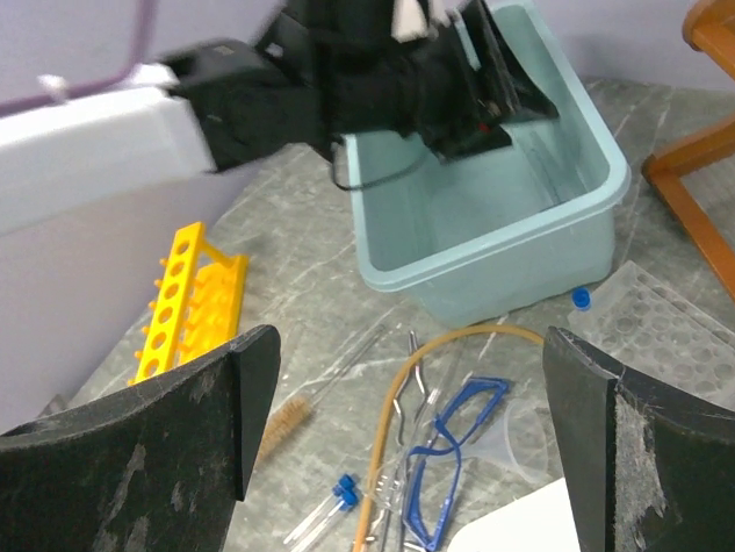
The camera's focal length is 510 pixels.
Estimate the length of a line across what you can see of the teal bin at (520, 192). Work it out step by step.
Real span: about 21.5 cm
Edges: (358, 253), (598, 112)
Span in pixels = sqrt((598 - 358)^2 + (253 - 112)^2) = 278 px
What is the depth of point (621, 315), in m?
0.445
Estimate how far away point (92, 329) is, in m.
0.707
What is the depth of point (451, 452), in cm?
43.6
